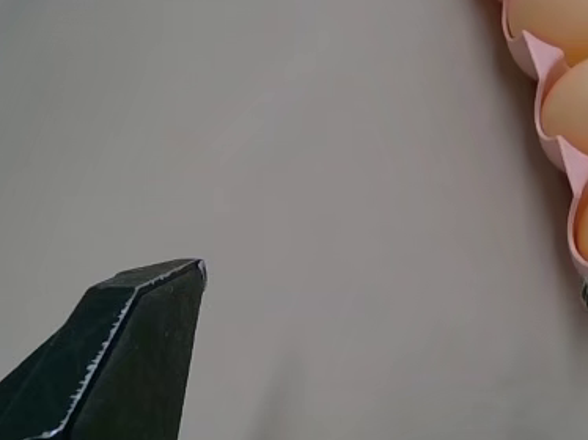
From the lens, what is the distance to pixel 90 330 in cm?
6.9

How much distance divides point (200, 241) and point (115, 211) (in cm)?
3.0

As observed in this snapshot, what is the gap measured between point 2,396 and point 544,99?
0.19 m

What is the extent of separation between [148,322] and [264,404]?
103 mm

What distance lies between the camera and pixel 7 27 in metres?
0.24

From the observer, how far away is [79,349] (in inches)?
2.61

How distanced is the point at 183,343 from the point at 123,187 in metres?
0.13

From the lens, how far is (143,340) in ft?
0.24

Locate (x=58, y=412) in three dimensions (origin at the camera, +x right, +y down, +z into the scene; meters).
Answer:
(-0.022, 0.018, 0.059)

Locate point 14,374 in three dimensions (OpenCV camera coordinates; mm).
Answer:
(-28, 16, 65)

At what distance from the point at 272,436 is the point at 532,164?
13.8 centimetres

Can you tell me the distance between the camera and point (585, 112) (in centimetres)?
19.3

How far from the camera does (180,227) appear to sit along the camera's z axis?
20.2 centimetres

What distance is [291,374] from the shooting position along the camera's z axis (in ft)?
0.58

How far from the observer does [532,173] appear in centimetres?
22.4

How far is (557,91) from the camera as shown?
0.20m

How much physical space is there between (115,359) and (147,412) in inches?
0.48

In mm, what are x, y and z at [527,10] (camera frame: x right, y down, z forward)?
(83, -74, 215)
